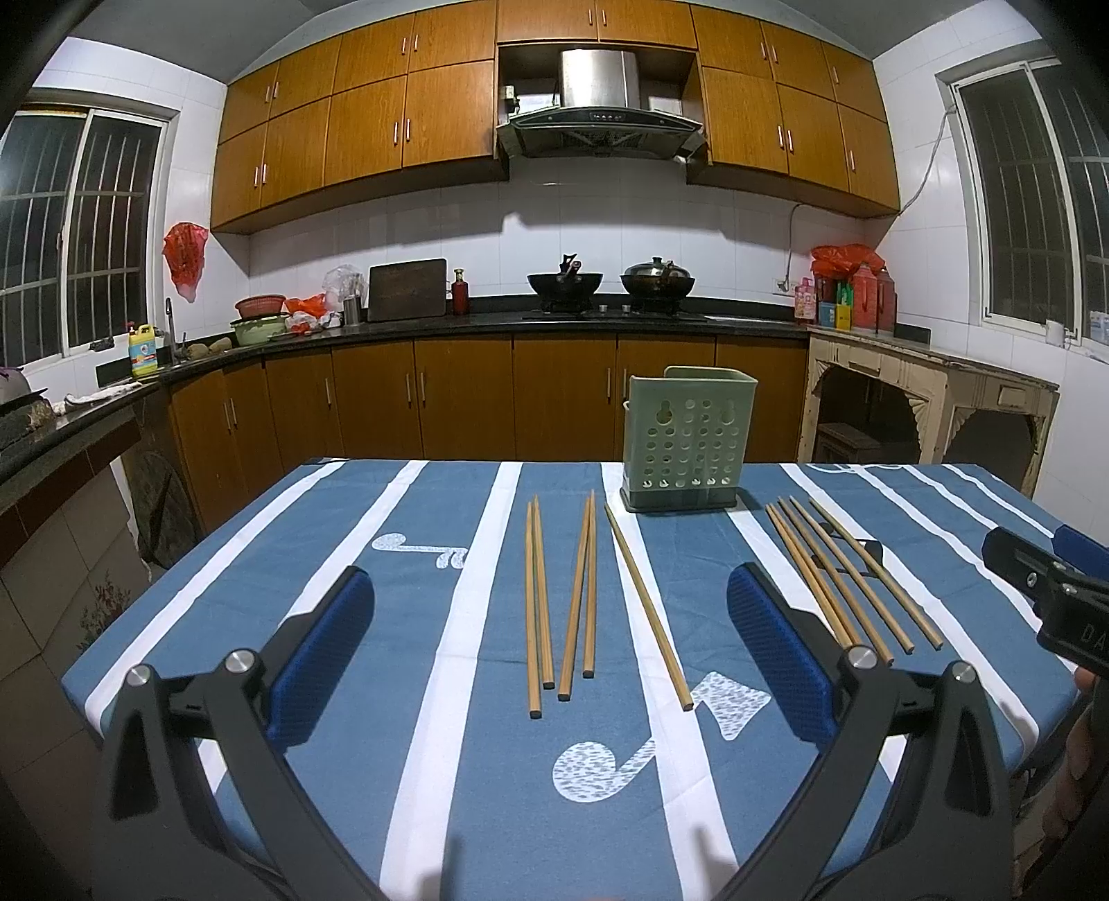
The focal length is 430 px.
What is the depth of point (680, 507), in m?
0.444
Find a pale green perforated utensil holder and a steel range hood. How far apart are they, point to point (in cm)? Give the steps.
Pale green perforated utensil holder: pixel (687, 421), depth ≈ 40.7 cm
Steel range hood: pixel (598, 120), depth ≈ 132.0 cm
Difference across the image ≈ 130.1 cm
Depth difference = 132.0 - 40.7 = 91.3 cm
Total distance = sqrt(difference across the image^2 + depth difference^2) = sqrt(130.1^2 + 91.3^2) = 158.9 cm
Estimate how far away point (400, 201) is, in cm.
183.4
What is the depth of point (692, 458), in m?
0.424
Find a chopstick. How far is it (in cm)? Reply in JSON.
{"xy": [633, 570], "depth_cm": 34.1}
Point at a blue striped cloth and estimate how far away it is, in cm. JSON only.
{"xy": [456, 795], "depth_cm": 15.6}
